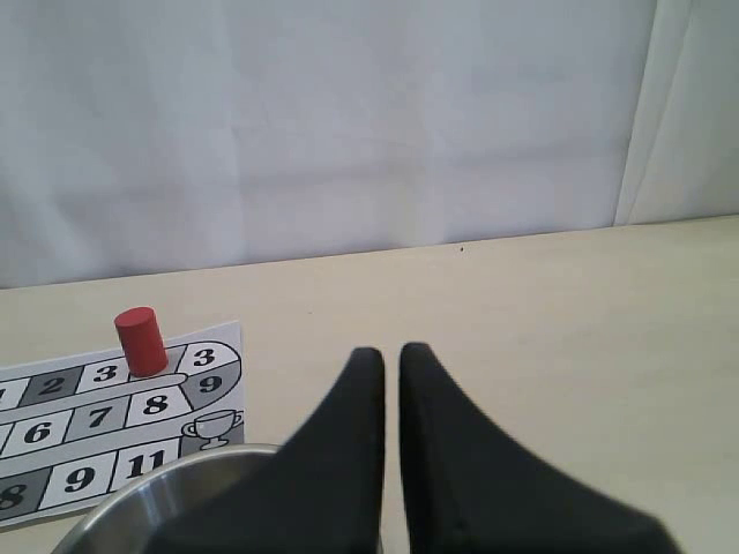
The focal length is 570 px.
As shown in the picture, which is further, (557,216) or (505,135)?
(557,216)

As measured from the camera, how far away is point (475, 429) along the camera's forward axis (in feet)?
0.26

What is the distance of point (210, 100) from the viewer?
25.31 inches

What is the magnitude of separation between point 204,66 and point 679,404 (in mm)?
556

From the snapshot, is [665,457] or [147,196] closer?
[665,457]

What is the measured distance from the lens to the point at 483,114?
2.188 ft

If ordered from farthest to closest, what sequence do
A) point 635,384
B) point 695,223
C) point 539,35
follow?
point 695,223, point 539,35, point 635,384

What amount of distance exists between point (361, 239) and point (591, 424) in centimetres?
38.4

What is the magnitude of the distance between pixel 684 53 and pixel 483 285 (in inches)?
13.53

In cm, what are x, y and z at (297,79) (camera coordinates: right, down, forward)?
(-7.9, -19.6, 63.7)

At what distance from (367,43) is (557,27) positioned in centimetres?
20.8

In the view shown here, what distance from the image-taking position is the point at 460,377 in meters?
0.48

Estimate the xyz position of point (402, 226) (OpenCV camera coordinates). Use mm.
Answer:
(44, -36, 727)

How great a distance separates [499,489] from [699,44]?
721mm

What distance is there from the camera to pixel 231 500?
63 millimetres

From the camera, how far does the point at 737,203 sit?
733 millimetres

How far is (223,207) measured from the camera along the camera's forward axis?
70.2 cm

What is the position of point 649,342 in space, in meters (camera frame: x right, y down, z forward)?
(0.249, 0.077, 0.507)

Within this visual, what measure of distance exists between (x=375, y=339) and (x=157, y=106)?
361 mm

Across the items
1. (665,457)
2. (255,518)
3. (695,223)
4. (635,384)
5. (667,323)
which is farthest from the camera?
(695,223)

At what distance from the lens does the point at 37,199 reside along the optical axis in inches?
26.97

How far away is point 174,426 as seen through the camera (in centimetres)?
45.9

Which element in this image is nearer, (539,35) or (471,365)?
(471,365)
